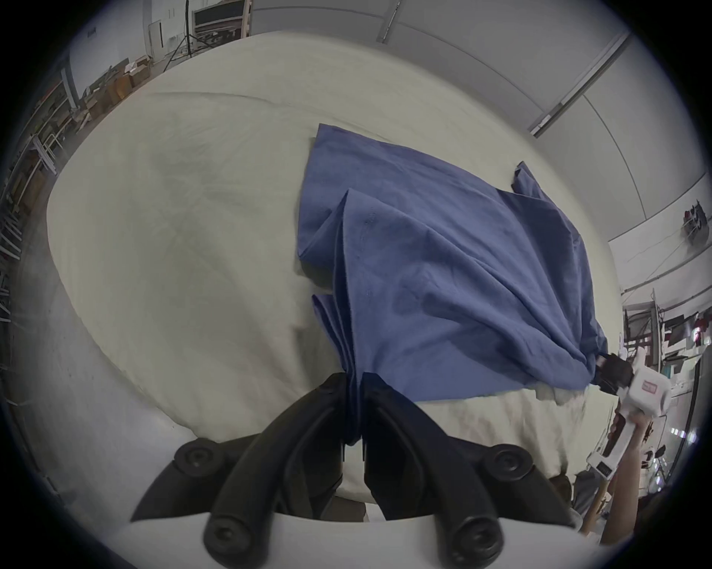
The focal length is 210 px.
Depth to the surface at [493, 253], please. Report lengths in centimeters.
approx. 20.0cm

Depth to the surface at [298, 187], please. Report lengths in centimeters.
approx. 16.4cm

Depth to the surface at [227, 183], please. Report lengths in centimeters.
approx. 15.1cm

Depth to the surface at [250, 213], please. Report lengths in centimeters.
approx. 15.2cm

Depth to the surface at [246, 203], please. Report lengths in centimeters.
approx. 15.2cm

